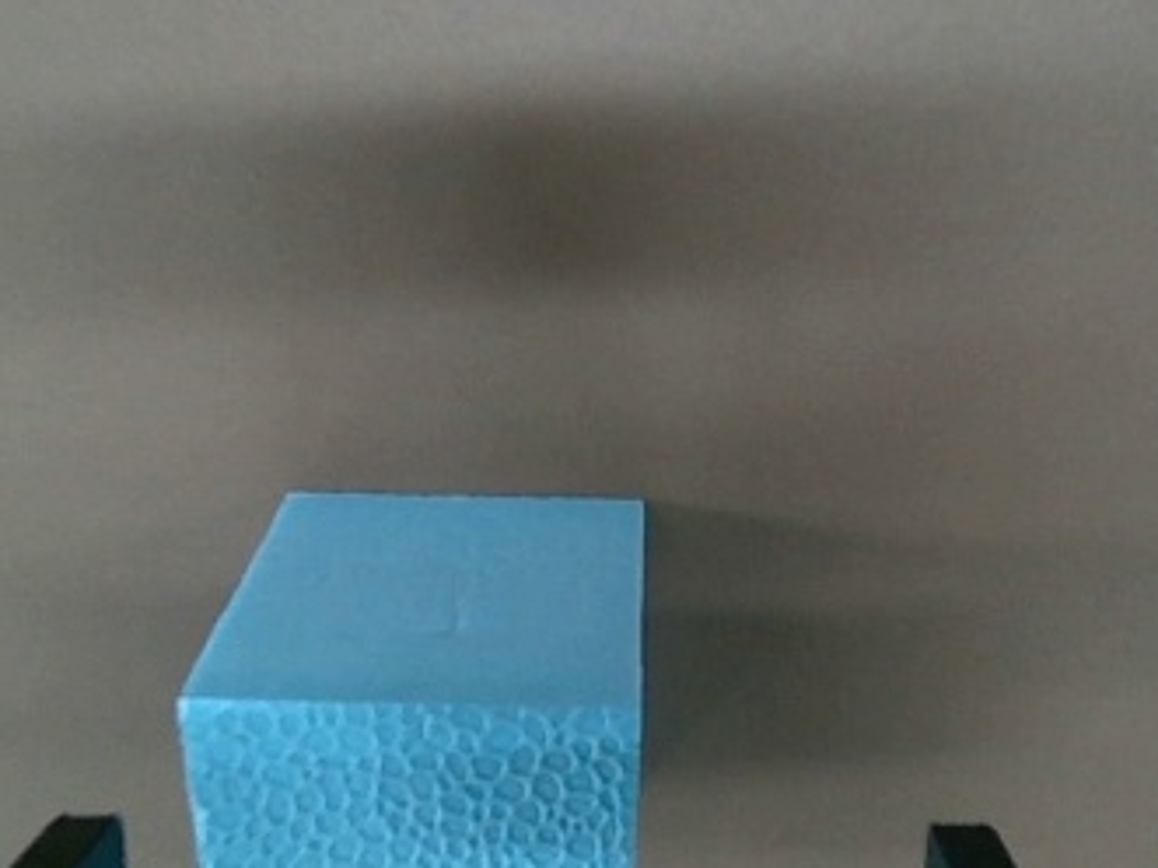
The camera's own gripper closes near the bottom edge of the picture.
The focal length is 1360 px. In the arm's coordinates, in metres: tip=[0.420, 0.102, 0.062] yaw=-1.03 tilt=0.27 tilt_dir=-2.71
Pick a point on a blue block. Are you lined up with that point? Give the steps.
Blue block: at (414, 691)
Where the gripper would land: (537, 800)
Gap right in the image ≈ -0.016 m
Gap up in the image ≈ 0.013 m
Image right, in the arm's axes = (cos(yaw), sin(yaw)) = (cos(-1.03), sin(-1.03)) = (0.515, -0.857)
Image up, in the arm's axes = (-sin(yaw), cos(yaw)) = (0.857, 0.515)
Move = gap right × image right + gap up × image up = -0.016 × (0.515, -0.857) + 0.013 × (0.857, 0.515) = (0.003, 0.020) m
Goal = tip + move = (0.420, 0.102) + (0.003, 0.020) = (0.423, 0.122) m
Distance to move = √(0.003² + 0.020²) = 0.02022 m
Lined up (within 0.02 m)? 0.02022 ≥ 0.02, so no
